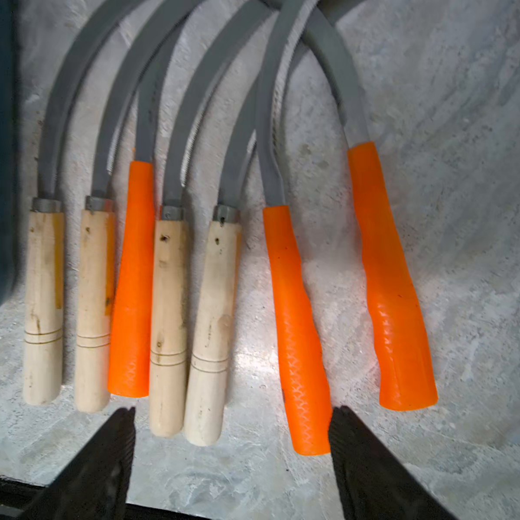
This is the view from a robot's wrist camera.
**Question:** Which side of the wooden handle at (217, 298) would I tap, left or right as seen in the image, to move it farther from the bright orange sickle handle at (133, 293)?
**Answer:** left

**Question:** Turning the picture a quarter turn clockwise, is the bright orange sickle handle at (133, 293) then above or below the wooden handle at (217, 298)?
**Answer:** above

